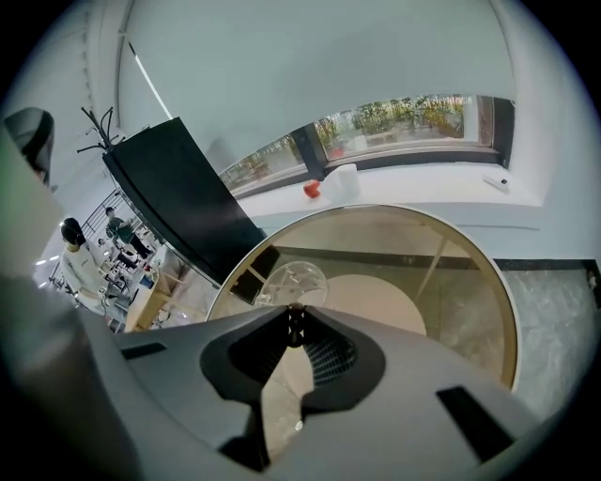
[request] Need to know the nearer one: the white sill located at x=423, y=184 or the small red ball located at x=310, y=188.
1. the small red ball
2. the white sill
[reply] 2
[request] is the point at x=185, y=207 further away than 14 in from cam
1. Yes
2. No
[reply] 1
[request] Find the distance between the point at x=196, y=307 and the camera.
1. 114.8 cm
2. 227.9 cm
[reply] 1
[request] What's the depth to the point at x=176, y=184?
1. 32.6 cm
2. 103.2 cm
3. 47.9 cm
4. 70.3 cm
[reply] 3
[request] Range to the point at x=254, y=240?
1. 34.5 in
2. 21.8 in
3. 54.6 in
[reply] 1
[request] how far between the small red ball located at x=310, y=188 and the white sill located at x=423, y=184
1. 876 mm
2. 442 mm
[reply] 2
